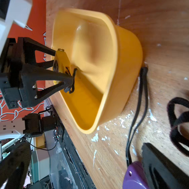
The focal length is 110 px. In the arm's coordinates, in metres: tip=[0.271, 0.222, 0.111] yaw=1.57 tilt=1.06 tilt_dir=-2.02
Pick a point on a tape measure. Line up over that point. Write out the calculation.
Tape measure: at (60, 60)
Spot straight below the gripper: (154, 123)
Offset right in the picture ≈ -0.120 m
Offset up in the picture ≈ 0.084 m
Picture right, in the arm's axes = (cos(yaw), sin(yaw)) = (cos(1.57), sin(1.57)) = (0.001, 1.000)
Picture up, in the arm's axes = (-sin(yaw), cos(yaw)) = (-1.000, 0.001)
Move = offset right * picture right + offset up * picture up = -0.120 * (0.001, 1.000) + 0.084 * (-1.000, 0.001) = (-0.084, -0.120) m
New position = tip + move = (0.271, 0.222) + (-0.084, -0.120) = (0.187, 0.102) m
Length of the move = sqrt((-0.084)^2 + (-0.120)^2) = 0.146 m
Lined up before moving (within 0.02 m)? 0.146 >= 0.02, so no
